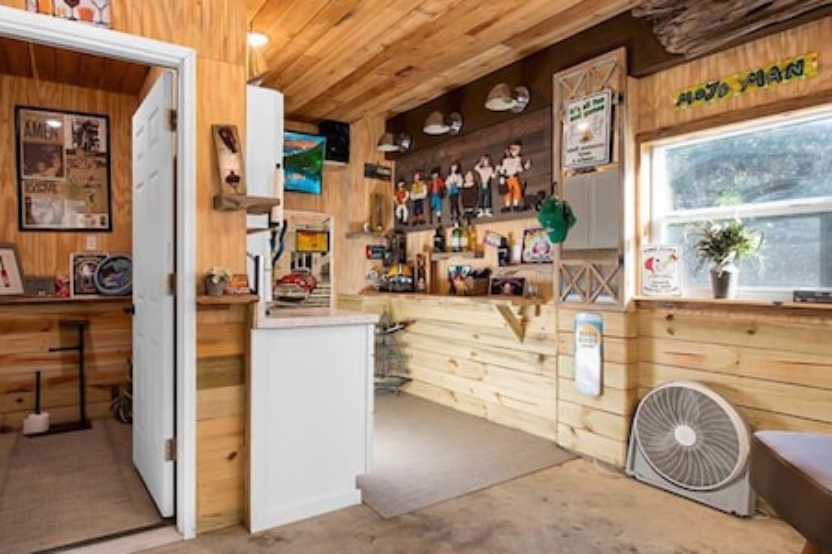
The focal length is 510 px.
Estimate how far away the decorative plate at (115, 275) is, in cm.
397.7
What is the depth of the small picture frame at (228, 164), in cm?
221.1
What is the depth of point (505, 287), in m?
3.856
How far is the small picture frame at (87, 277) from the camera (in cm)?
391.0
